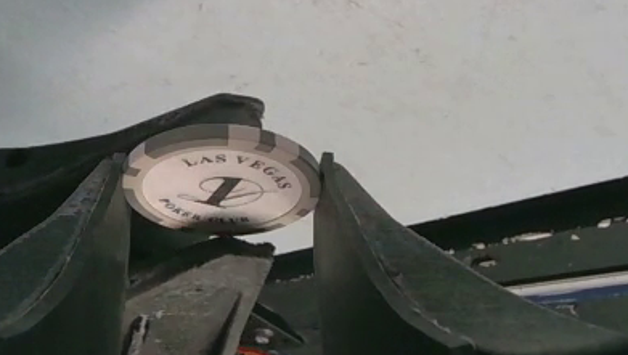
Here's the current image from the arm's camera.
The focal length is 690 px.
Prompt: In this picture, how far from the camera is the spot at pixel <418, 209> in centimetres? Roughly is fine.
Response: roughly 36 cm

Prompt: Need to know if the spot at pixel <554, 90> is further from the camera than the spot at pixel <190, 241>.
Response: yes

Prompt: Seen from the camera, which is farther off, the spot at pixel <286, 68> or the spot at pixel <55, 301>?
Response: the spot at pixel <286, 68>

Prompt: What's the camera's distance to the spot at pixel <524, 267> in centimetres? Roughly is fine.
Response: roughly 39 cm

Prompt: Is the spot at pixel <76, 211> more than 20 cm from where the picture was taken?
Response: no

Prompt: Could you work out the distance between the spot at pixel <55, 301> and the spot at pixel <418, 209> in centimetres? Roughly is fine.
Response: roughly 30 cm

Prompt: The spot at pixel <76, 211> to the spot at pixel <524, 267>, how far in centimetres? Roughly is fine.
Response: roughly 32 cm

